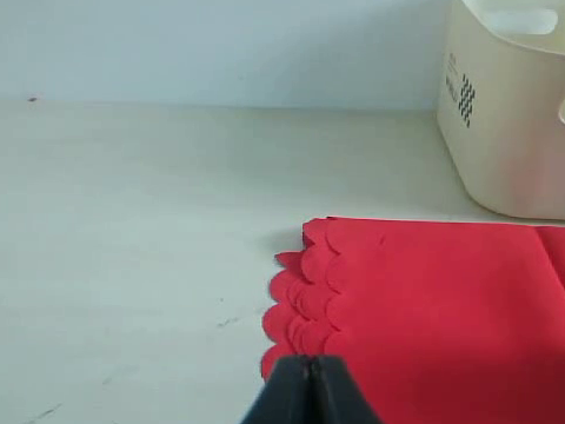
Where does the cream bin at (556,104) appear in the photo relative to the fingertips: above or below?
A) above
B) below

A

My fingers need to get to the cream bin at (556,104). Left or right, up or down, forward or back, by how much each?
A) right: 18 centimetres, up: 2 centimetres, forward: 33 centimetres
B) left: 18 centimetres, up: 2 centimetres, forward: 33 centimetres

A

